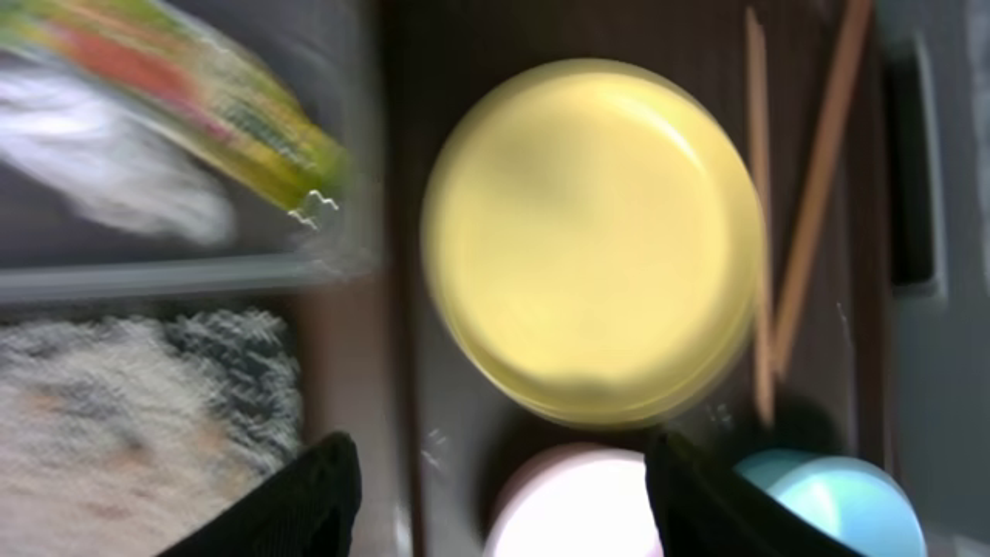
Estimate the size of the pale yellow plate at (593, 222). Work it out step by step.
True size ≈ 20.3 cm
Edges: (593, 61), (593, 424)
Apparent size = 424 - 61 = 363 px
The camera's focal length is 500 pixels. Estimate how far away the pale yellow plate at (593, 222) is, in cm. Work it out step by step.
Depth = focal length * true size / apparent size = 500 * 20.3 / 363 = 28.0 cm
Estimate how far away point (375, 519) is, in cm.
26.3
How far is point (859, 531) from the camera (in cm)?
29.1
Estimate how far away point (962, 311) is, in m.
0.277
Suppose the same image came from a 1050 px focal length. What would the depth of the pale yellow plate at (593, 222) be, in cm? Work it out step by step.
Depth = focal length * true size / apparent size = 1050 * 20.3 / 363 = 58.7 cm
